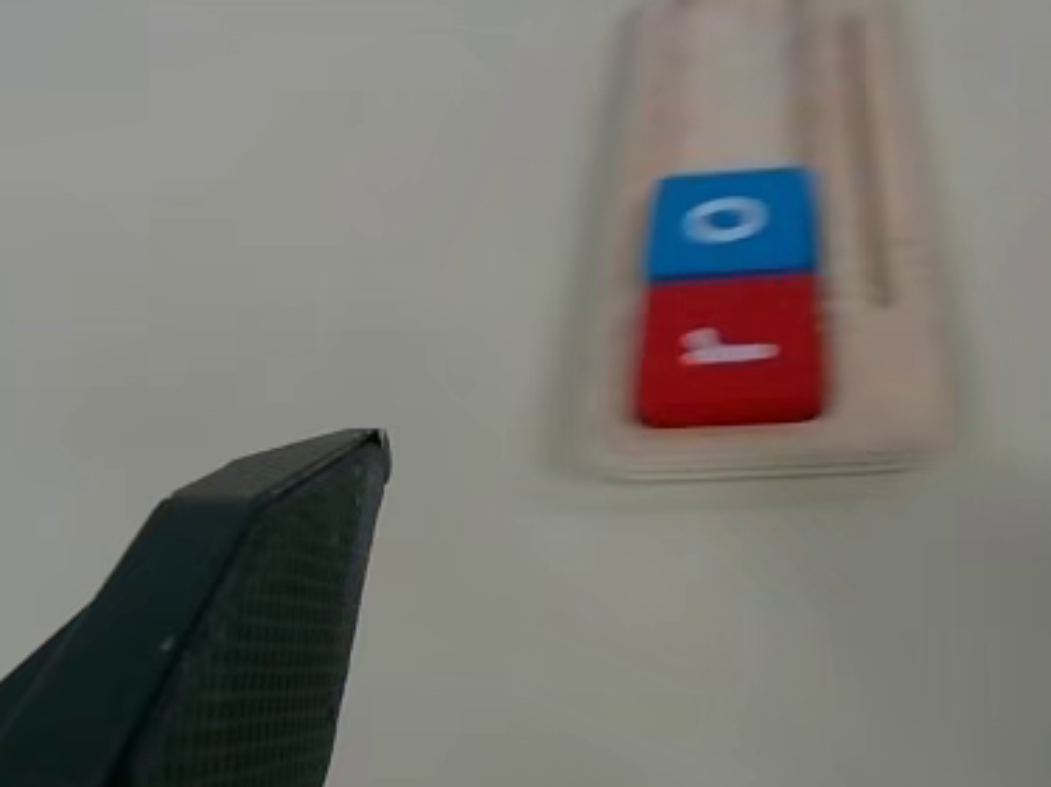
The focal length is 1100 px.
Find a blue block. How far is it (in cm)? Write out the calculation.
Pixel: (732, 222)
Edge pixels: (652, 227), (817, 219)
Apparent span = sqrt((817 - 652)^2 + (227 - 219)^2) = 165 px
Actual span: about 3.1 cm
Distance from the camera = focal length * actual span / apparent span = 1100 * 3.1 / 165 = 20.7 cm
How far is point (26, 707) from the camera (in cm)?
6.0
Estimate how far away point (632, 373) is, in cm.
19.8
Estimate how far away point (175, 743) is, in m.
0.061
